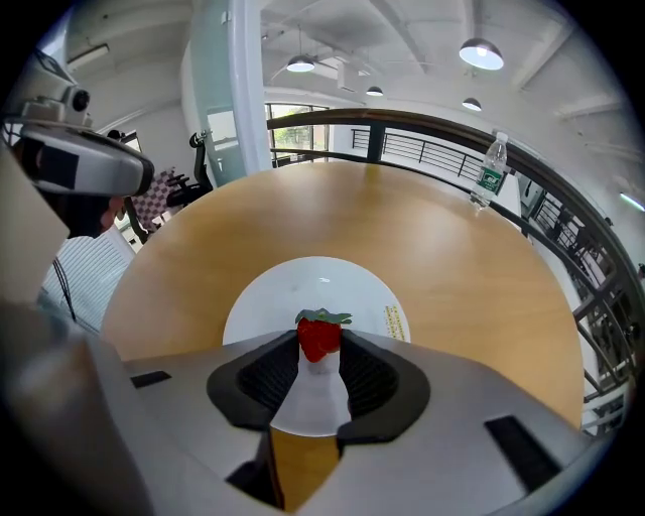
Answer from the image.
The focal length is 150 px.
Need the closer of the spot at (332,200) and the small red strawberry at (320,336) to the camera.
The small red strawberry at (320,336)
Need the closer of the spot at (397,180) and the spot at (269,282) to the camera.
The spot at (269,282)
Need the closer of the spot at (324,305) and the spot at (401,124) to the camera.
The spot at (324,305)
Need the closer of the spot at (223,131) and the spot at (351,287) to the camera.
The spot at (351,287)
